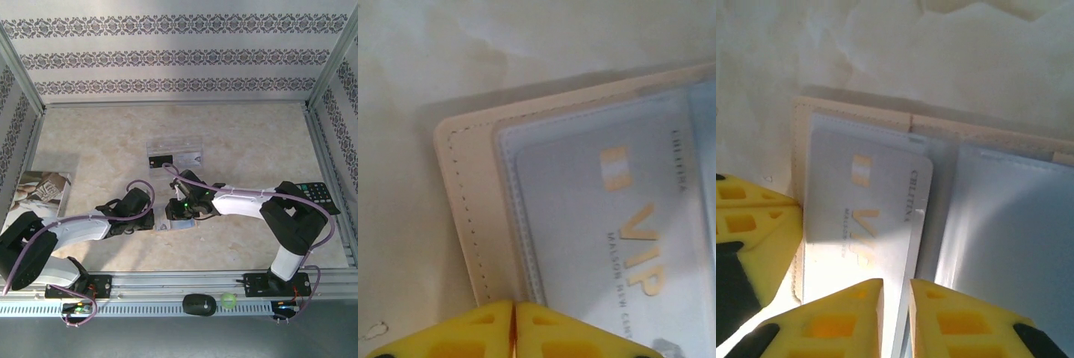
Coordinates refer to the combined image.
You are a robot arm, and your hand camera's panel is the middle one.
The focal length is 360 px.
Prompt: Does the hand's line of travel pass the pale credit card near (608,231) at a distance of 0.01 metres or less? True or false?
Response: False

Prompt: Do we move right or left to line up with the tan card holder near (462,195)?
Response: Left

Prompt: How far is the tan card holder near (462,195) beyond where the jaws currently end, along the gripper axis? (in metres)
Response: 0.010 metres

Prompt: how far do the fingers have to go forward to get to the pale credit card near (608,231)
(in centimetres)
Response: 1.6 centimetres

